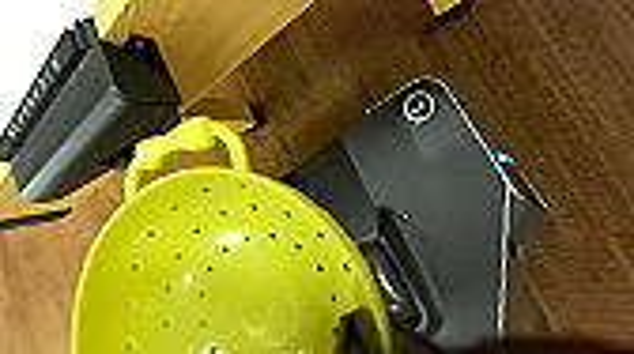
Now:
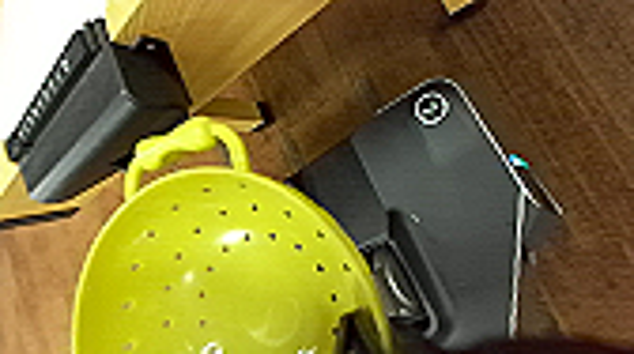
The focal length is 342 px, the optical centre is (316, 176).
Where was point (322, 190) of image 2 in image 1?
[314, 189]
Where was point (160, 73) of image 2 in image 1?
[149, 71]
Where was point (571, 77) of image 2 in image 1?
[556, 76]
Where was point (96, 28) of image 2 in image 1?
[84, 27]
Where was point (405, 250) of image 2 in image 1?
[394, 246]
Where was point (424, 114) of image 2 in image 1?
[412, 113]
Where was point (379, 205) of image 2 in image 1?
[369, 202]
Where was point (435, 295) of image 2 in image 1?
[426, 292]
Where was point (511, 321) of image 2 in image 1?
[499, 315]
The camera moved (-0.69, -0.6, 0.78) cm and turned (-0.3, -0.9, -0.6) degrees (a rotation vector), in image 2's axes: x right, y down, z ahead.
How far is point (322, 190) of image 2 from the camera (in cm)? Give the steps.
Match in image 1: (314, 189)
Lens distortion: small
With the camera's turn undone = (314, 189) rotated by (0.3, 0.9, 0.6) degrees = (319, 187)
Parallax in x = 319 - 322 = -3 px, too small to triangulate
Estimated depth ~ 75.7 cm
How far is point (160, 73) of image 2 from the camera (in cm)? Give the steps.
Match in image 1: (149, 71)
Lens distortion: small
With the camera's turn undone = (149, 71) rotated by (0.3, 0.9, 0.6) degrees = (156, 68)
Parallax in y = 68 - 73 = -5 px, too small to triangulate
Estimated depth ~ 26.3 cm
